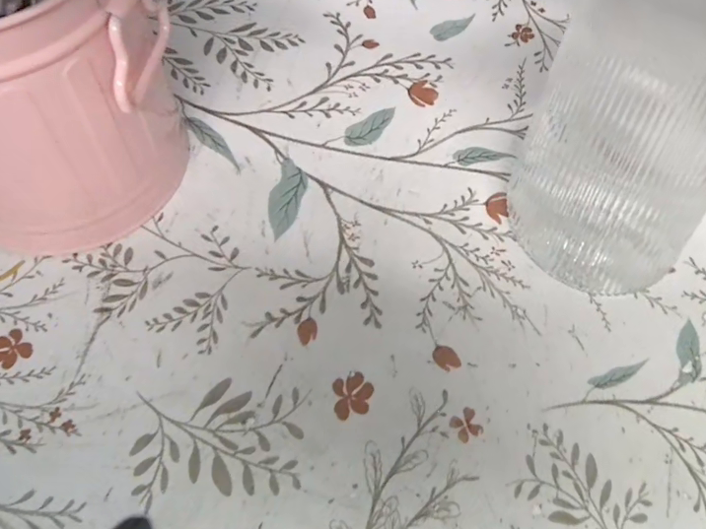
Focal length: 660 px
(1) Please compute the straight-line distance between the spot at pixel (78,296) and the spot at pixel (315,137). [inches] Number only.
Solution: 4.6
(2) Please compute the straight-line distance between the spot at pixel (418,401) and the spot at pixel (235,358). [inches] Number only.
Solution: 2.9
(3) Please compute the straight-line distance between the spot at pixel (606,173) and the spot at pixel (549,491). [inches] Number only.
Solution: 4.4
